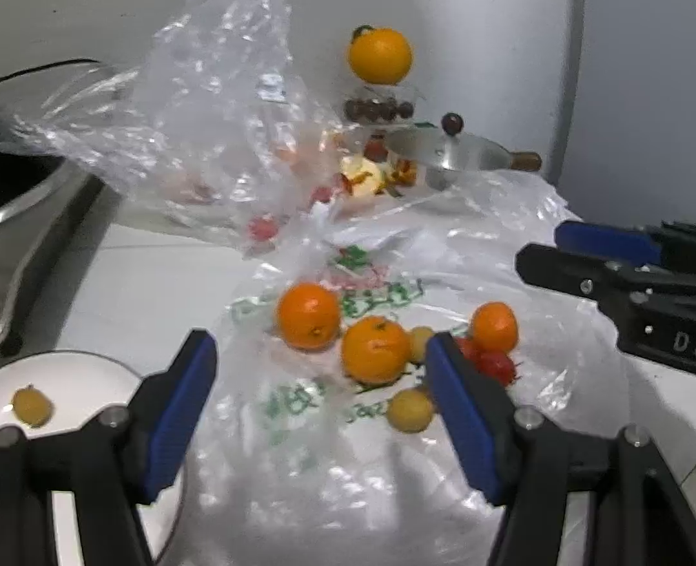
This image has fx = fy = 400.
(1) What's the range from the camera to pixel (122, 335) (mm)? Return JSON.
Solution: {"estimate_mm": 272}
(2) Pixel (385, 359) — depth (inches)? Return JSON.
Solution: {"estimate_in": 9.4}
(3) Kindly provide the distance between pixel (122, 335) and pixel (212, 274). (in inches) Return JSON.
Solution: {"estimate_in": 4.1}
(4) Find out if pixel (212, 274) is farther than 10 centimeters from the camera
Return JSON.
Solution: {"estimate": true}
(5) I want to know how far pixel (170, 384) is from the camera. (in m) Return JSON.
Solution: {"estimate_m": 0.088}
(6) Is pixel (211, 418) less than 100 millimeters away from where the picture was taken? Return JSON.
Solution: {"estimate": false}
